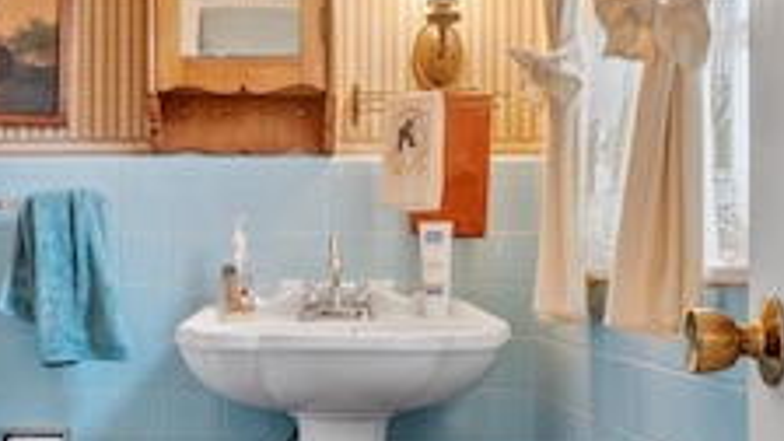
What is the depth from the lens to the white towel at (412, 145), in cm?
232.2
